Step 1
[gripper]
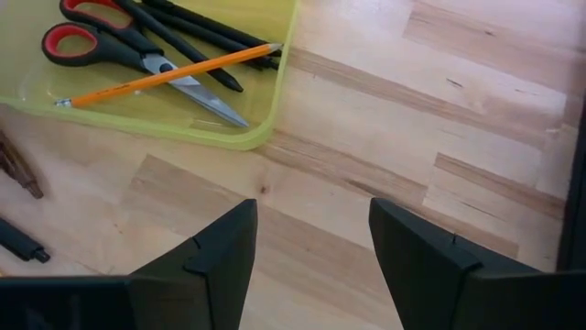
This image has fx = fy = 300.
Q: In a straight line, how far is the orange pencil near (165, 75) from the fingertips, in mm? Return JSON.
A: {"answer_mm": 181}
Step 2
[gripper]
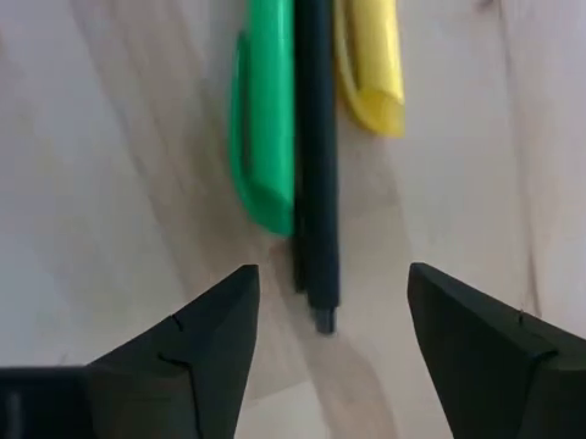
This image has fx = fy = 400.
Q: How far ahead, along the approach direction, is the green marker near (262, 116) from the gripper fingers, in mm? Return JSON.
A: {"answer_mm": 6}
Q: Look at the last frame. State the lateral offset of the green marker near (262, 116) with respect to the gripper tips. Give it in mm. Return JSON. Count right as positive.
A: {"right_mm": -22}
